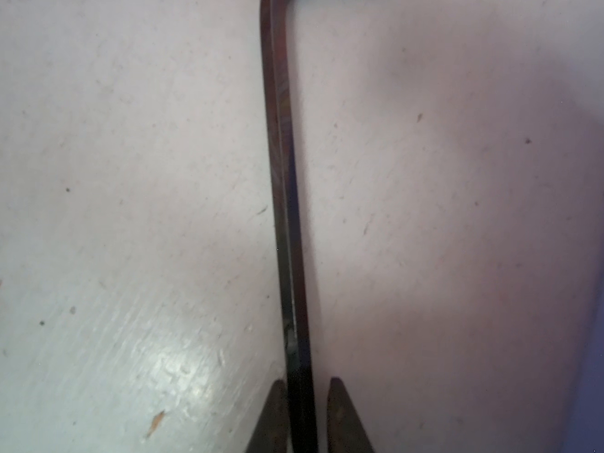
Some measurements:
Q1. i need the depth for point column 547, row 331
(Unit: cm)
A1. 9.9

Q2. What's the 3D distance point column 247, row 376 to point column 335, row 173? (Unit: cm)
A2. 6.7

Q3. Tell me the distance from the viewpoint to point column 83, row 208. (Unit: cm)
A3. 9.9

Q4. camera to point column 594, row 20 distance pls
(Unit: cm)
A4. 9.9

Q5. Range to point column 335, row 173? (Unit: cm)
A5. 9.9

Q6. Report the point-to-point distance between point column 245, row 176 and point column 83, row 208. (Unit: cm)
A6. 5.3

